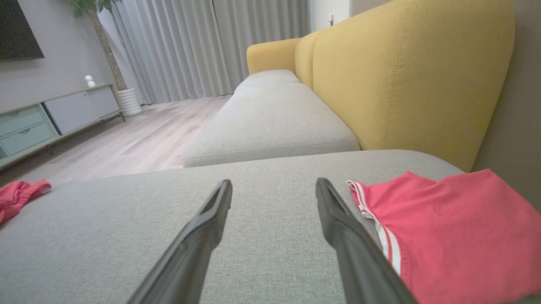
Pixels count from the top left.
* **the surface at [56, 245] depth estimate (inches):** 11.3
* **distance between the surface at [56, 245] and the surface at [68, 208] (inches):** 4.5
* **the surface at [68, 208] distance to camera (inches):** 14.7
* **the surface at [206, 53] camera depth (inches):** 129.4
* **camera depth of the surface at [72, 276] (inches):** 9.4
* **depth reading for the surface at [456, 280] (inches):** 6.9
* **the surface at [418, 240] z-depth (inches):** 8.2
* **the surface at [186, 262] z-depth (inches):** 2.5
